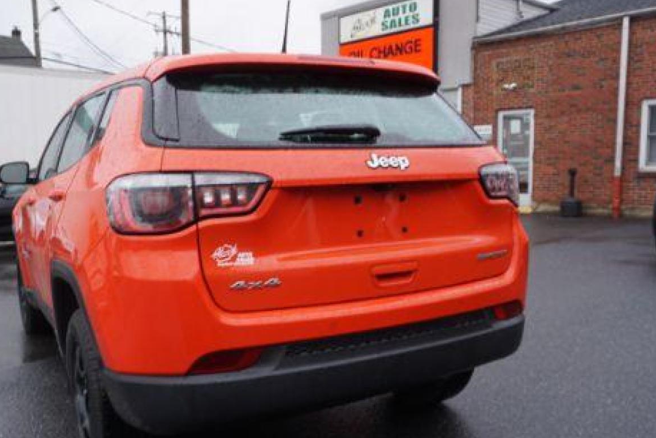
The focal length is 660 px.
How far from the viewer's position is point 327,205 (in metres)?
2.31

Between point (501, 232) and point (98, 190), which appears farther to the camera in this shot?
point (501, 232)

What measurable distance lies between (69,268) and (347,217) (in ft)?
3.75

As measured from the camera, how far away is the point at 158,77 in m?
2.43

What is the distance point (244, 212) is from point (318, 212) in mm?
278

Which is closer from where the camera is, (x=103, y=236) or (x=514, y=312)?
(x=103, y=236)

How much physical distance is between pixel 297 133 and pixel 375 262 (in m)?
0.54

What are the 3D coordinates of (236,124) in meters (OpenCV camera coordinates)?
(-0.32, -0.33, 2.33)

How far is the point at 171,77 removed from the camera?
2.42 m

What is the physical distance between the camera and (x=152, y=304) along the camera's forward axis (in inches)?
81.4

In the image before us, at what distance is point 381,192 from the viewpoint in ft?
8.00

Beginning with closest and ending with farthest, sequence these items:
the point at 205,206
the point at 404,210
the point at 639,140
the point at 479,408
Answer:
1. the point at 205,206
2. the point at 404,210
3. the point at 479,408
4. the point at 639,140

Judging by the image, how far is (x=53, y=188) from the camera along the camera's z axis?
3219 mm

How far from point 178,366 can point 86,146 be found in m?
1.30

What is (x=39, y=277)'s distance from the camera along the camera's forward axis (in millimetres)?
3620

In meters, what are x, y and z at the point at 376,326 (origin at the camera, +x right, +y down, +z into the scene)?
(0.17, 0.38, 2.34)

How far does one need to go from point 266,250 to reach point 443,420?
5.45 ft

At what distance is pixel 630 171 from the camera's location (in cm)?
1399

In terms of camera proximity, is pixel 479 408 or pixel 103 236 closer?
pixel 103 236

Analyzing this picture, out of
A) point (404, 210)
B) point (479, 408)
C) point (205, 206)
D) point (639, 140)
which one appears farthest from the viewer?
point (639, 140)

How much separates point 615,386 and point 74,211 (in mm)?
3044

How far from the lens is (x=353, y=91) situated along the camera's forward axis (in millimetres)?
2722

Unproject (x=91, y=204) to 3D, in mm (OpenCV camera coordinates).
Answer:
(-874, -56, 2390)
